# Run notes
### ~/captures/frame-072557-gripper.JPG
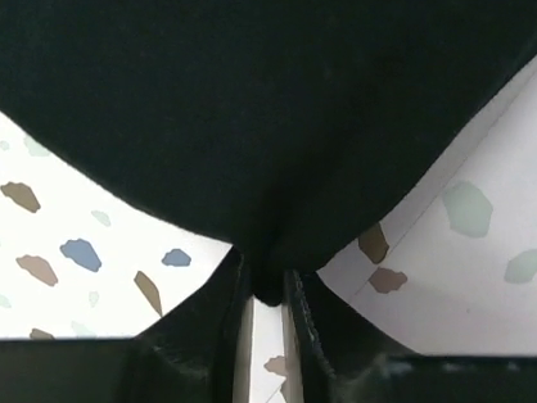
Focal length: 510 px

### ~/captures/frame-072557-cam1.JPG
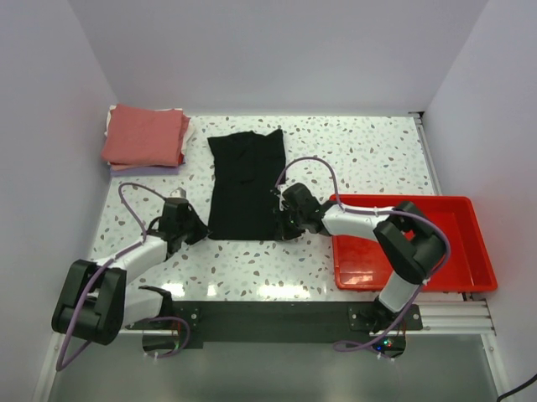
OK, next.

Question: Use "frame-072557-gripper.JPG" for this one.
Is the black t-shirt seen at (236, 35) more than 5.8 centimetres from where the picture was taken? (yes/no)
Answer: yes

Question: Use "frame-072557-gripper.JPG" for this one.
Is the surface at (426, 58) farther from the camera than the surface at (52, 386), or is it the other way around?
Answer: surface at (426, 58)

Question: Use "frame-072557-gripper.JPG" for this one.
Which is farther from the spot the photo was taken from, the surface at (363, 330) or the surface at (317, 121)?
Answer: surface at (317, 121)

